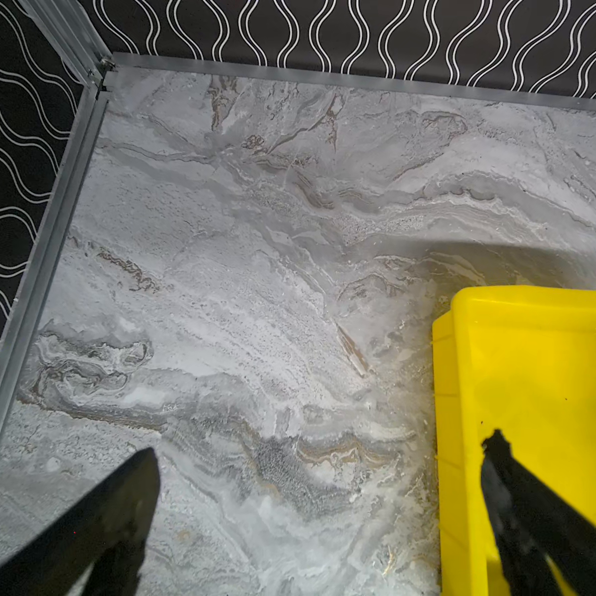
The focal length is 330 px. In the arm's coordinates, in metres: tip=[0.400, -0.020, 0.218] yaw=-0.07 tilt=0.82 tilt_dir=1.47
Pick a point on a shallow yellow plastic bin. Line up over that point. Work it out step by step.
Shallow yellow plastic bin: pixel (570, 369)
Where the gripper would land: (316, 435)
Offset right in the picture ~ 0.237 m
Offset up in the picture ~ 0.053 m
Picture right, in the arm's axes = (cos(yaw), sin(yaw)) = (cos(-0.07), sin(-0.07)) = (0.998, -0.070)
Picture up, in the arm's axes = (-sin(yaw), cos(yaw)) = (0.070, 0.998)
Move = offset right * picture right + offset up * picture up = 0.237 * (0.998, -0.070) + 0.053 * (0.070, 0.998) = (0.240, 0.036) m
Goal = tip + move = (0.400, -0.020) + (0.240, 0.036) = (0.640, 0.016) m
Length of the move = sqrt(0.240**2 + 0.036**2) = 0.243 m
Already lined up (within 0.02 m)? 0.243 >= 0.02, so no
